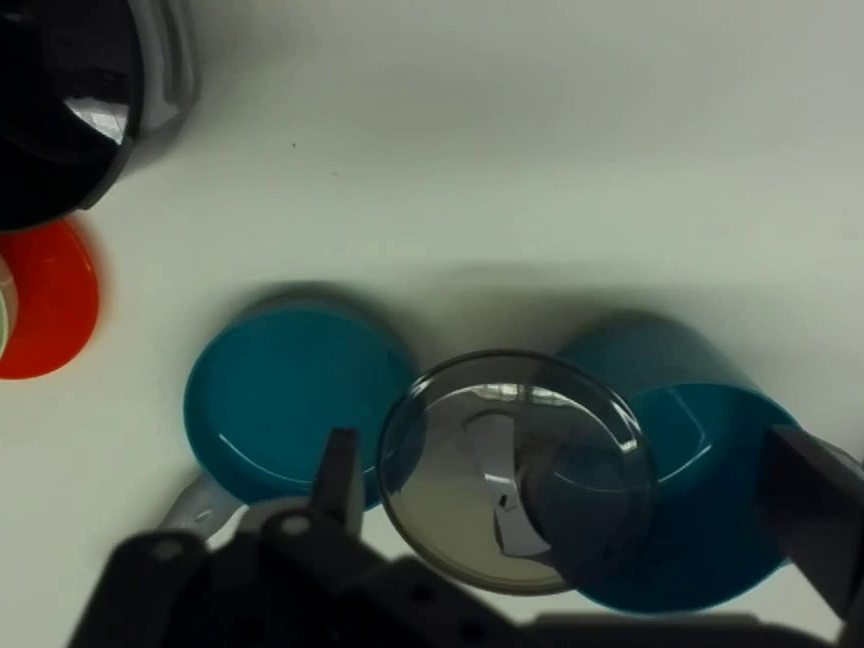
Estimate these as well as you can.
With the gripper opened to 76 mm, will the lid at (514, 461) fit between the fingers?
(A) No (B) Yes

A

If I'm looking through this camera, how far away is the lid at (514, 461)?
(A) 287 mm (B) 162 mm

A

